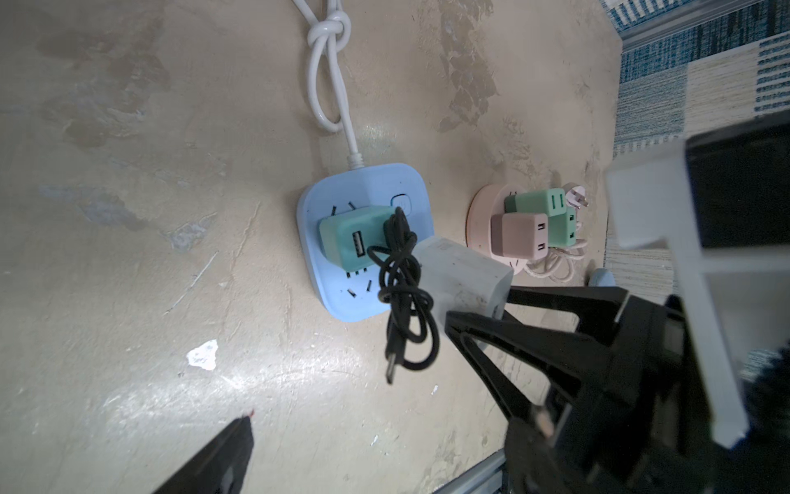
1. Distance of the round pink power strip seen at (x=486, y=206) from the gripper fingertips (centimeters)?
26.0cm
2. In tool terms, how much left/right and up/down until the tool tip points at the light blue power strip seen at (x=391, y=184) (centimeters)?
0.7cm to the right and 2.7cm up
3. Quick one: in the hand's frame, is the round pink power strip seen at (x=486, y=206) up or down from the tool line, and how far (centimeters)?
2.1cm down
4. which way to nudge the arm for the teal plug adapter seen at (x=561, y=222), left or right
right
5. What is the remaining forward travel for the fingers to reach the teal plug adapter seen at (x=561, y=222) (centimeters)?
22.9cm
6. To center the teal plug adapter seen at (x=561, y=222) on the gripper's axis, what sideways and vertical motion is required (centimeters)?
20.6cm to the right and 3.7cm down
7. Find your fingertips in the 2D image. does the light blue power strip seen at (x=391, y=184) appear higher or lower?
higher
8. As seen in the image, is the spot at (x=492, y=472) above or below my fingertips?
below
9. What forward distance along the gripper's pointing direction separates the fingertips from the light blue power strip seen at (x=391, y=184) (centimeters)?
14.8cm
